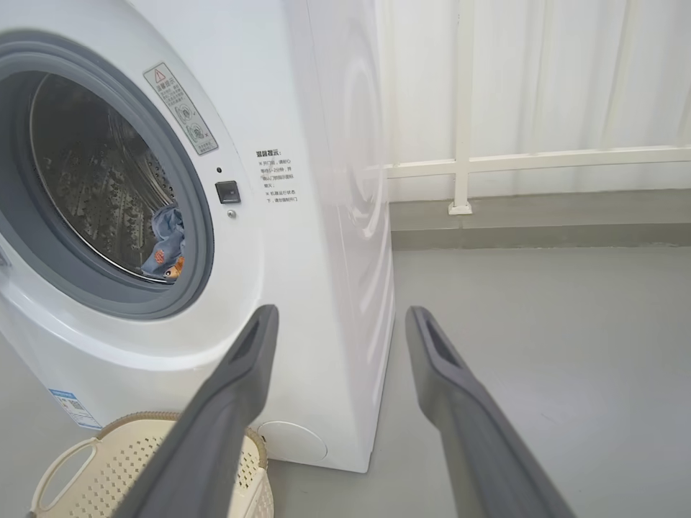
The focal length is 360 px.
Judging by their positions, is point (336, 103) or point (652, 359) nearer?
point (336, 103)

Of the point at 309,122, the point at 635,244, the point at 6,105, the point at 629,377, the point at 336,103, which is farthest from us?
the point at 635,244

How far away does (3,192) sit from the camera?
17.40 inches

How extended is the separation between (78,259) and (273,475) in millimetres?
466

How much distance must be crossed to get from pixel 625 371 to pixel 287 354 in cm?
66.0

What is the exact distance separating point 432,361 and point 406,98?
123.3 centimetres

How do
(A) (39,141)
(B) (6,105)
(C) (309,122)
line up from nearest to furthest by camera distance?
(C) (309,122)
(B) (6,105)
(A) (39,141)

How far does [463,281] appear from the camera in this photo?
39.91 inches

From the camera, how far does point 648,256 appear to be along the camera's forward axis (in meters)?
1.000

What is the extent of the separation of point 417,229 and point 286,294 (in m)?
0.888

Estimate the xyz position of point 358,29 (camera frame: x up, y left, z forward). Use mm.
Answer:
(280, -15, 449)

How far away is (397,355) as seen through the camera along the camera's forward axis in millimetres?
780

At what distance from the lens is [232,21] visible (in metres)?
0.266

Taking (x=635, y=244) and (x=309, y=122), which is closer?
(x=309, y=122)

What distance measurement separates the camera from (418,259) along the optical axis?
1.169 meters

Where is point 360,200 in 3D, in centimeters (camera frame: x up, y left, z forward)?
(7.9, -1.9, 48.3)

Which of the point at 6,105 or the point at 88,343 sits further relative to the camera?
the point at 88,343

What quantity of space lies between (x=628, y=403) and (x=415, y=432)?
373 millimetres

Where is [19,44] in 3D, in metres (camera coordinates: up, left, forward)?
(0.205, 0.311, 0.325)

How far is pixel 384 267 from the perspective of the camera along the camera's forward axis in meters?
0.712

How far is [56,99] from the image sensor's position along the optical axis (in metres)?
0.462

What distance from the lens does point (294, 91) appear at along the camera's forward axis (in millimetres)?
282

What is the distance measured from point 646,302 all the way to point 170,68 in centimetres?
104.1
